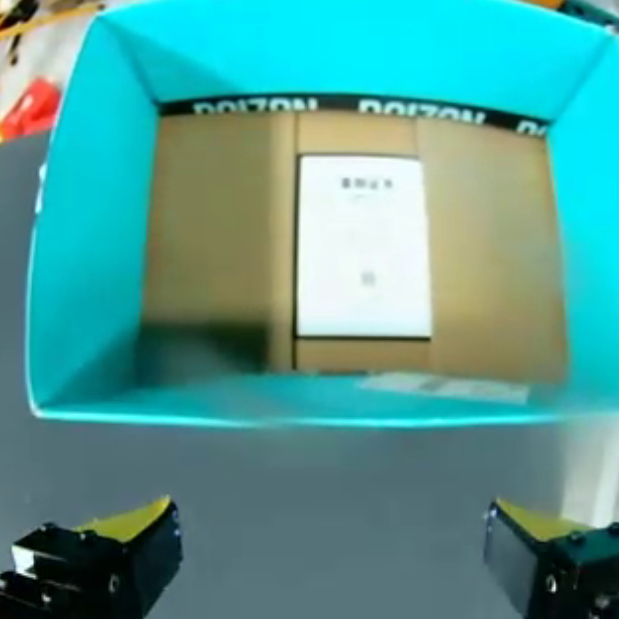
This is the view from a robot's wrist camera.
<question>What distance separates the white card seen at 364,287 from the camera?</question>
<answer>About 34.6 centimeters.</answer>
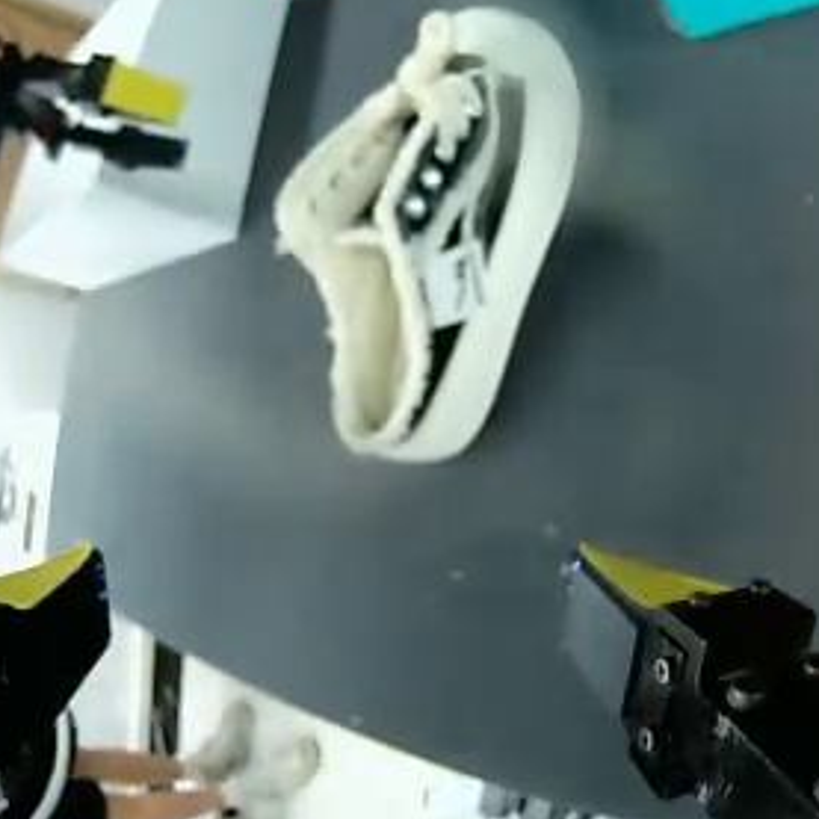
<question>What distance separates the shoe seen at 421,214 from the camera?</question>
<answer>About 26.7 centimeters.</answer>
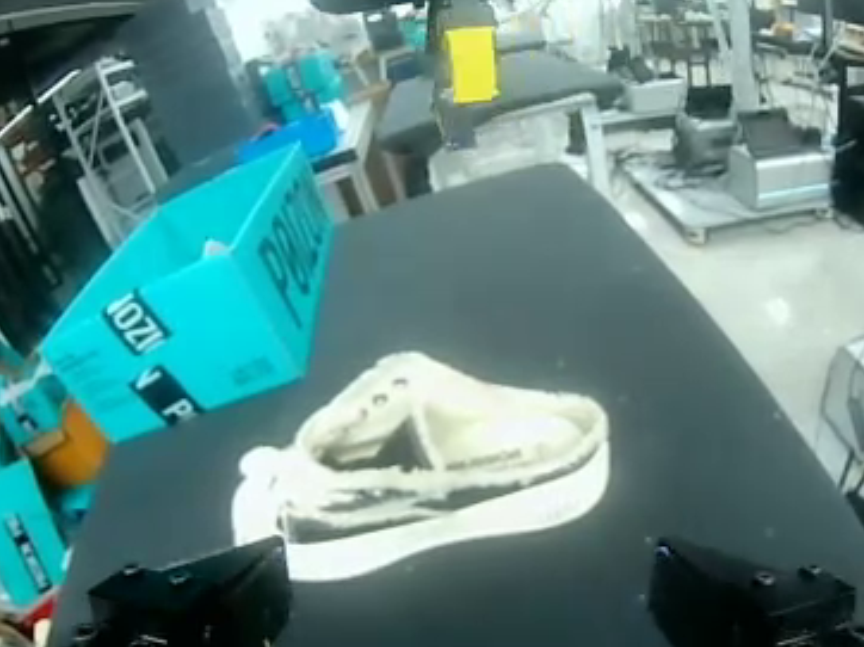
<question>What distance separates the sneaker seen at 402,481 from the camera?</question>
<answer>About 25.3 centimeters.</answer>
